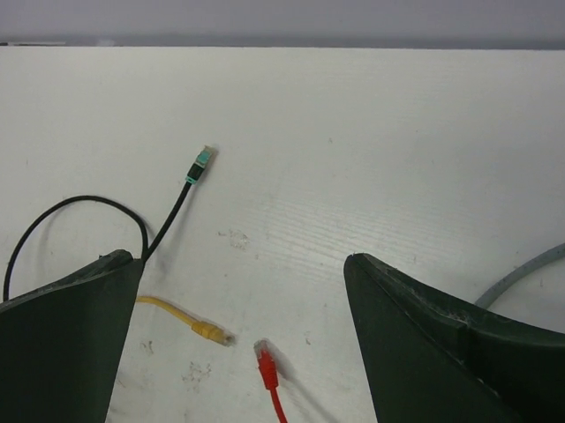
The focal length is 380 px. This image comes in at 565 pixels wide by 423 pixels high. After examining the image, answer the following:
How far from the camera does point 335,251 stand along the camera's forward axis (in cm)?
34.9

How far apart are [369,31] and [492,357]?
340 mm

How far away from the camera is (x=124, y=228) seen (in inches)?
17.86

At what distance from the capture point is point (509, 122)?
0.311 meters

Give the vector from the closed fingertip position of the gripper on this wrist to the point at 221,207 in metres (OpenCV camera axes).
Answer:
(-0.049, -0.022, 0.255)

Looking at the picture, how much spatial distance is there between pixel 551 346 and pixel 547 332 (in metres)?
0.027

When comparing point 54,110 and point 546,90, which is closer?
point 546,90

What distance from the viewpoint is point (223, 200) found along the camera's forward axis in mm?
403

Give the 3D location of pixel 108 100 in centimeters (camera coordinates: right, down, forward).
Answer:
(-23.8, -15.2, 50.1)

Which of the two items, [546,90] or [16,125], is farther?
[16,125]

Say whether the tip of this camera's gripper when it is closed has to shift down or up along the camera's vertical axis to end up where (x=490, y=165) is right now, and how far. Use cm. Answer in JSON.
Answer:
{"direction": "up", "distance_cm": 5.4}

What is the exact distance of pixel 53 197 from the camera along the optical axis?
51.8 centimetres

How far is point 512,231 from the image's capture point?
29.9cm

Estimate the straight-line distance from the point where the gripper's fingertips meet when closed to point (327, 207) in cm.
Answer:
21.8

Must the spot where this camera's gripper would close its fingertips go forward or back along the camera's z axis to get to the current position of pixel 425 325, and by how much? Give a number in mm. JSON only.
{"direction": "back", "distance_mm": 60}

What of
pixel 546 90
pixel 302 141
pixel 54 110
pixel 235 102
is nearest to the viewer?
pixel 546 90

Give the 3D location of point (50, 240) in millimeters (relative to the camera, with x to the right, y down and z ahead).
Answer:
(-324, 40, 507)

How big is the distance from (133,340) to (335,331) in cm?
23.5

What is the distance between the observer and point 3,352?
0.063 m

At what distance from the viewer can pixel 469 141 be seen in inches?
12.60

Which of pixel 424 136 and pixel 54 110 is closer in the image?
pixel 424 136

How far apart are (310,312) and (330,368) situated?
5.0cm

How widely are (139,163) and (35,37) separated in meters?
0.331

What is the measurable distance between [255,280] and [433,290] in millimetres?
281

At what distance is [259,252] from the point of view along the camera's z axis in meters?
0.378

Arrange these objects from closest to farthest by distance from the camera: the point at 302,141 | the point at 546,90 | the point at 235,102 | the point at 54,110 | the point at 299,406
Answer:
the point at 546,90, the point at 299,406, the point at 302,141, the point at 235,102, the point at 54,110

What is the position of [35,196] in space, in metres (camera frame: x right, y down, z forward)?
(-0.366, -0.023, 0.534)
